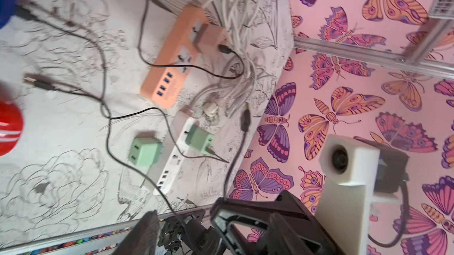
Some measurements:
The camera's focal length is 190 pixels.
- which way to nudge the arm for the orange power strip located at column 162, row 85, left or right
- left
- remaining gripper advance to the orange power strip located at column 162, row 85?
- 22.5 centimeters
